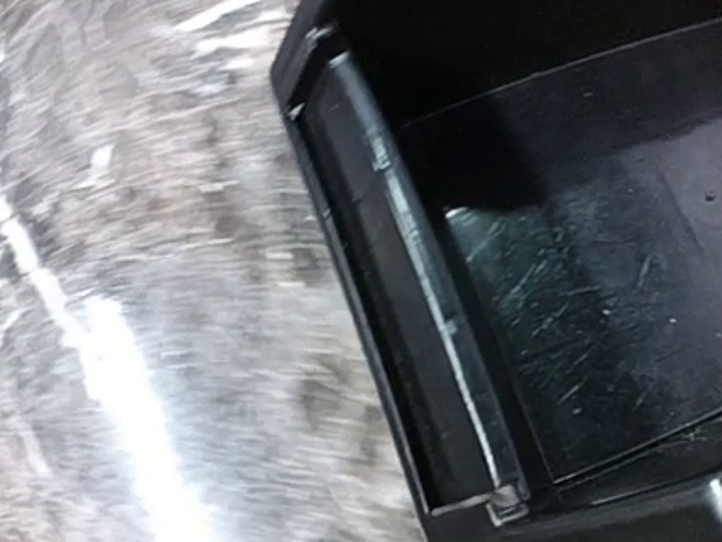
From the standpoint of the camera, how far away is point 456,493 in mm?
94

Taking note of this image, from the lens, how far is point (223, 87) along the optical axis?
0.186 meters

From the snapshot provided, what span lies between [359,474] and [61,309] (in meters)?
0.104

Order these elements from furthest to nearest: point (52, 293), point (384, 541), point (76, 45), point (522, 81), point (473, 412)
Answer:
point (76, 45)
point (52, 293)
point (522, 81)
point (384, 541)
point (473, 412)

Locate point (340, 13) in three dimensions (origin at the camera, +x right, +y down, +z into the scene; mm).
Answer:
(-5, -54, 125)

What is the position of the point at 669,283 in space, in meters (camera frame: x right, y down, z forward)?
(0.071, 0.002, 0.134)

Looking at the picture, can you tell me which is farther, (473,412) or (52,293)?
(52,293)

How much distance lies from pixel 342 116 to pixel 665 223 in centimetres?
8.0

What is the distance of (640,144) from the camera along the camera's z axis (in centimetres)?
14.5

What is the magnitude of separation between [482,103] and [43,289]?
0.141 m

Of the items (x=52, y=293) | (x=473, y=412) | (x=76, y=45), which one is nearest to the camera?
(x=473, y=412)

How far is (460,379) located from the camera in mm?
93

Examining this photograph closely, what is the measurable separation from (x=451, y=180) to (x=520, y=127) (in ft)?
0.076

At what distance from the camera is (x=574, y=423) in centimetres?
13.0

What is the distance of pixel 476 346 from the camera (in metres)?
0.095

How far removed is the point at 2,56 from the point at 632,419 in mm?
263

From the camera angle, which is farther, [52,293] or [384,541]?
[52,293]

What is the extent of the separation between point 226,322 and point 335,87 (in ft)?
0.228

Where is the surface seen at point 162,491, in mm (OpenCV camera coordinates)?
(-53, 56, 152)

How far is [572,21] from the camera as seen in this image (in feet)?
0.467

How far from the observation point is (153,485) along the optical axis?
0.154m

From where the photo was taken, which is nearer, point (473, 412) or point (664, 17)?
point (473, 412)

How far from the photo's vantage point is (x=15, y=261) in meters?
0.189
